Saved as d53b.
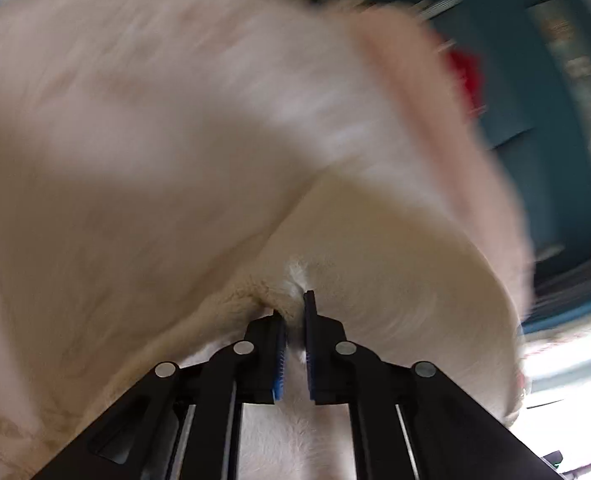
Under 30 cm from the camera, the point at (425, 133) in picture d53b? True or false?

false

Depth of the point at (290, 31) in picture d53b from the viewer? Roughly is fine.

31 cm

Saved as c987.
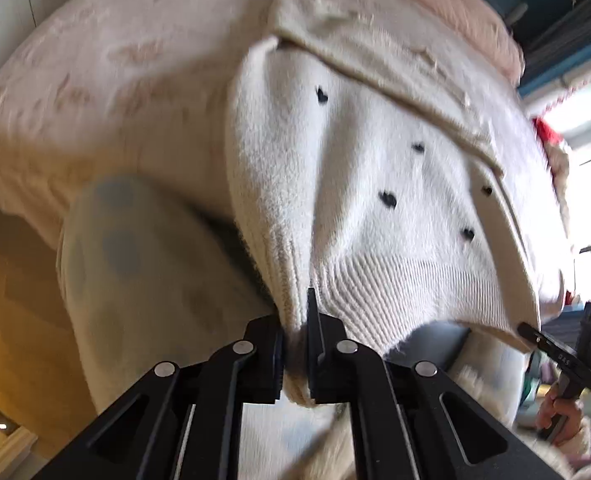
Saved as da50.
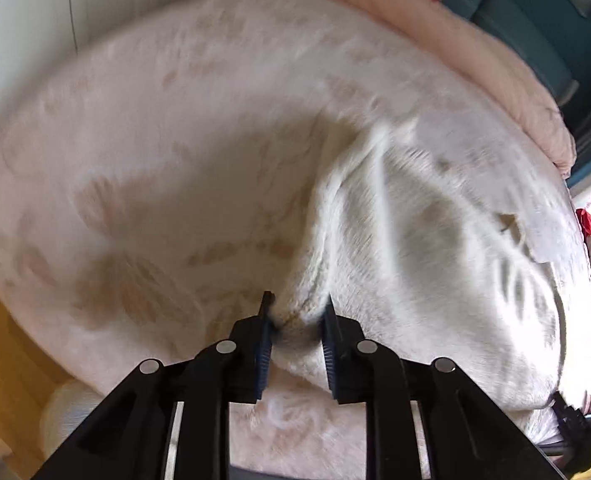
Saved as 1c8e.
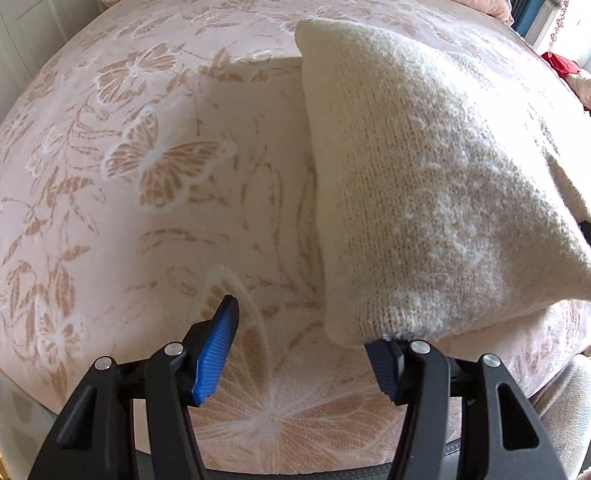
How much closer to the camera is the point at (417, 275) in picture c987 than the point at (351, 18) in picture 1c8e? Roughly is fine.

9 cm

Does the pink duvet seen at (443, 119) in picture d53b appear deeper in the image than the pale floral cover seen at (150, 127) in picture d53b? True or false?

true

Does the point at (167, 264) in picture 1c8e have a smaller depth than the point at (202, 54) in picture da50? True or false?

true

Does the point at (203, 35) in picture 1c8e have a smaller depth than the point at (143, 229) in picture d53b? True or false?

false

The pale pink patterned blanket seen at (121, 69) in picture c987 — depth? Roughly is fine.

17 cm

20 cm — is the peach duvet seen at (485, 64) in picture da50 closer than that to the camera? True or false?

false

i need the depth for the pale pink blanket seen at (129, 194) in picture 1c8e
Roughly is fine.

16 cm

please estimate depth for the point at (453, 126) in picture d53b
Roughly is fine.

60 cm

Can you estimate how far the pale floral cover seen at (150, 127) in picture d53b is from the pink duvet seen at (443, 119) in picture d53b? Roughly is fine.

75 cm

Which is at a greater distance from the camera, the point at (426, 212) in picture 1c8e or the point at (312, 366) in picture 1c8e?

the point at (312, 366) in picture 1c8e

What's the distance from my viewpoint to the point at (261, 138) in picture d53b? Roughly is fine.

20 cm

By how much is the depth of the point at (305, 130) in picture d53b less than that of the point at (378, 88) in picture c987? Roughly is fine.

4 cm

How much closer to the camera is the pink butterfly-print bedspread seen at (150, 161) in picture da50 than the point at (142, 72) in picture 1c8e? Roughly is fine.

5 cm

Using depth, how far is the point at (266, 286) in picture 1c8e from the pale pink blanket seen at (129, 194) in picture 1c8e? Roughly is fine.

13 cm

